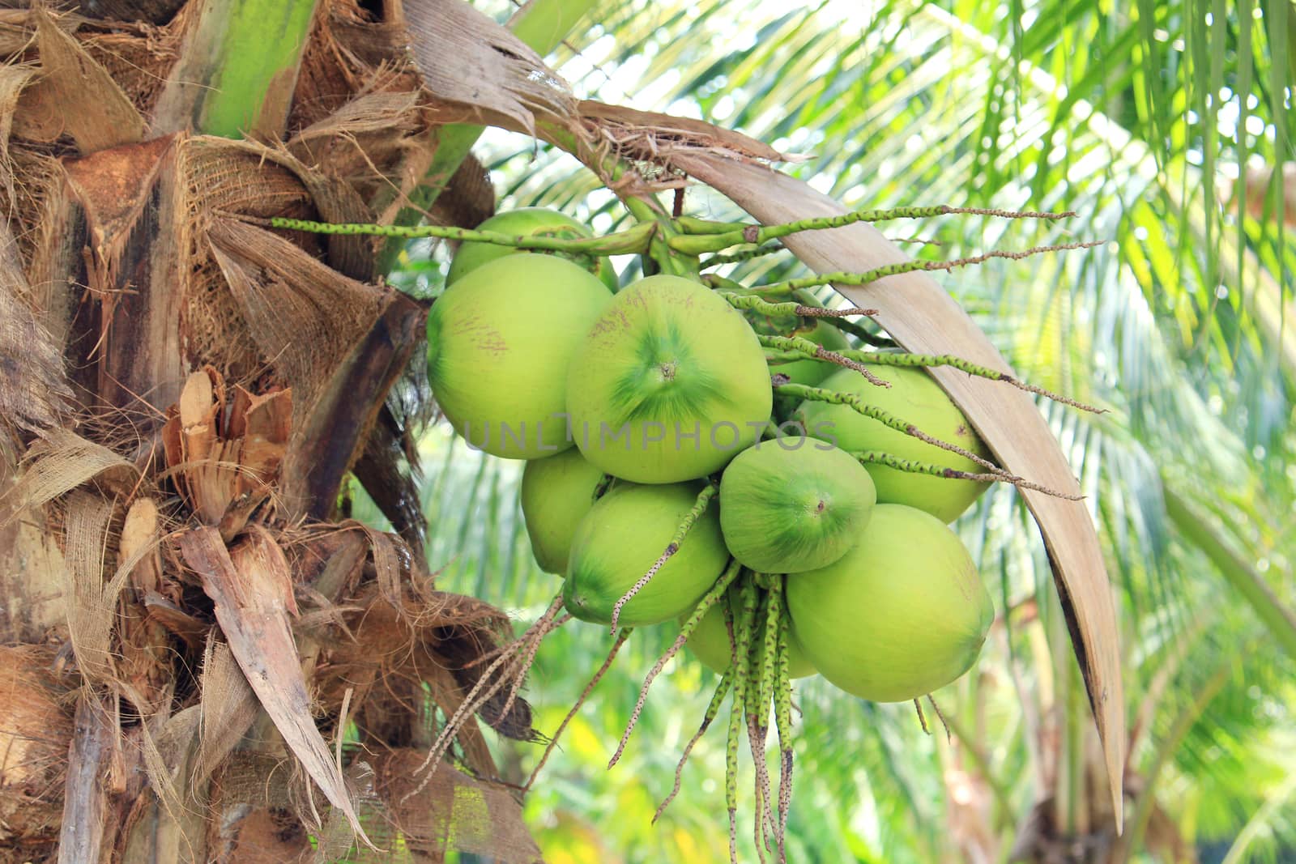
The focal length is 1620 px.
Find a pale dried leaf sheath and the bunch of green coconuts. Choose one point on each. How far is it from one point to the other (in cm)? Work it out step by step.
Pale dried leaf sheath: pixel (976, 397), depth ≈ 159.7 cm
Bunch of green coconuts: pixel (716, 469), depth ≈ 151.4 cm
Difference in the image plane ≈ 26.9 cm
Depth difference = 159.7 − 151.4 = 8.3 cm
Distance = √(difference in the image plane² + depth difference²) = √(26.9² + 8.3²) = 28.2 cm
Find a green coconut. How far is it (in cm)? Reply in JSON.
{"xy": [893, 608], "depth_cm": 146.1}
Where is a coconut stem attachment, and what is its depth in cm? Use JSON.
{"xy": [841, 220], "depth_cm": 154.6}
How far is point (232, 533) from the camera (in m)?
1.52
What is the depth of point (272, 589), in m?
1.49
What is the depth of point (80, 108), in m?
1.55
